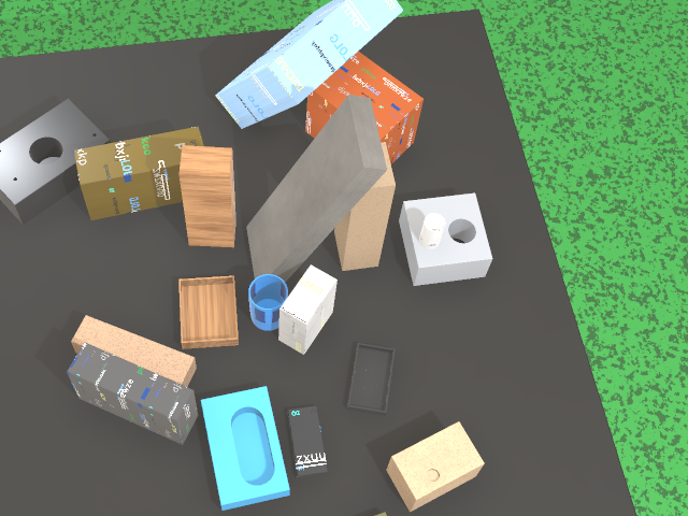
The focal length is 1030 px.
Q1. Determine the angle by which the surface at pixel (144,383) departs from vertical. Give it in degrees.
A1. 90

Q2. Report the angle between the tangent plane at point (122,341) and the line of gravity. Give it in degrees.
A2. 90

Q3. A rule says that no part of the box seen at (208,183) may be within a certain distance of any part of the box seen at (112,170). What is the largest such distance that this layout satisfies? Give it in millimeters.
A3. 23

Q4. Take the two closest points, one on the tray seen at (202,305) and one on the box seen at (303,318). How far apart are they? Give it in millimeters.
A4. 41

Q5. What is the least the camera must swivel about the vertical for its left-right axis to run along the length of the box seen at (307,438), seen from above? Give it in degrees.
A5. 80

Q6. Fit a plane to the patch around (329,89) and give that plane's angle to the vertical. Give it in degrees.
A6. 90

